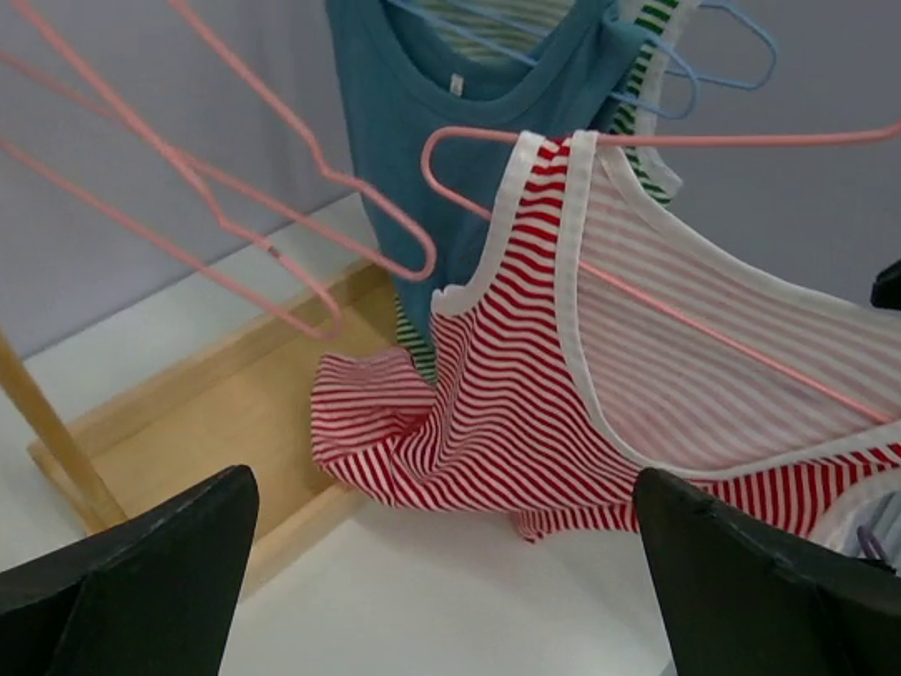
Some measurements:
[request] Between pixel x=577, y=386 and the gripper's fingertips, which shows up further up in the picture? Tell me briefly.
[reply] In the picture, pixel x=577, y=386 appears further up.
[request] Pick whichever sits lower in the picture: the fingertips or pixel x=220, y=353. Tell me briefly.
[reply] The fingertips are lower in the picture.
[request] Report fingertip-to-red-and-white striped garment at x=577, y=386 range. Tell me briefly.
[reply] About 247 millimeters from the red-and-white striped garment.
